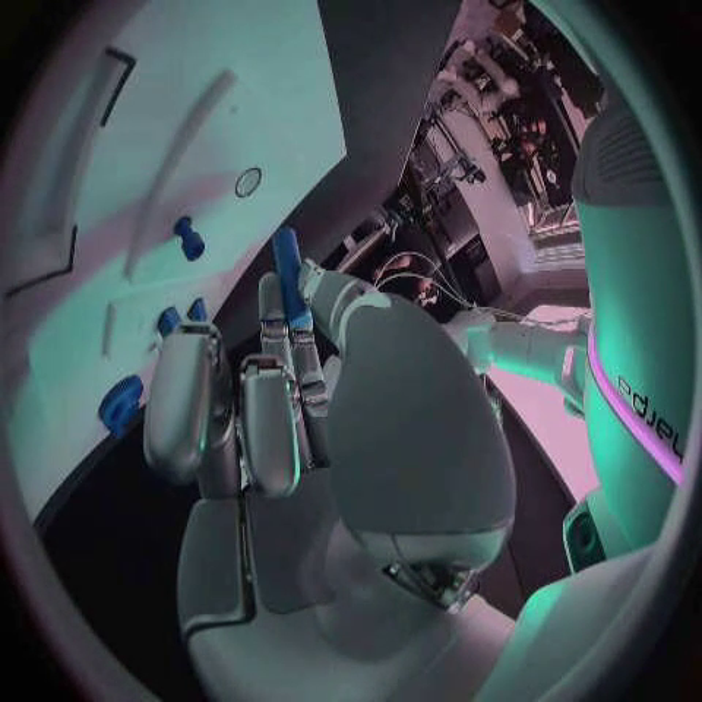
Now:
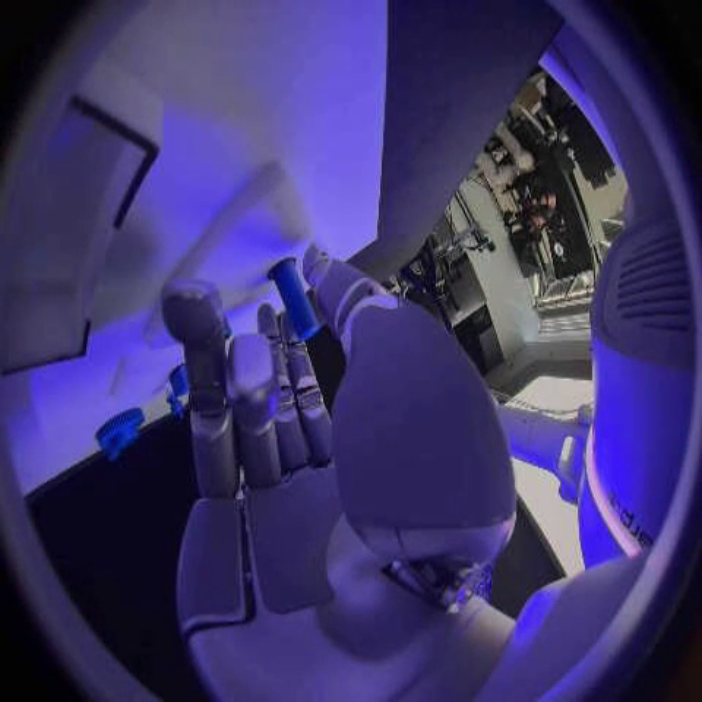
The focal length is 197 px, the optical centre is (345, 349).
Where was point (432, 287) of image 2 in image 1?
[419, 215]
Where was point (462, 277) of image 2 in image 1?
[452, 207]
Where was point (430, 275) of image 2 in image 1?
[417, 204]
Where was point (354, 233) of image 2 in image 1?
[321, 146]
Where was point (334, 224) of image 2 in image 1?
[297, 135]
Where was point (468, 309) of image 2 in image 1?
[461, 240]
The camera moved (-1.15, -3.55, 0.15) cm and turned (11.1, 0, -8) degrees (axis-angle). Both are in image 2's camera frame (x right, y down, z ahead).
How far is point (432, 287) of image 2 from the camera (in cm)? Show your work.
Same point in image 1: (419, 215)
Lens distortion: too large to triangulate
Estimated depth: about 56.5 cm
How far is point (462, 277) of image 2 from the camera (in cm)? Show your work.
Same point in image 1: (452, 207)
Lens distortion: too large to triangulate
Estimated depth: about 120.8 cm
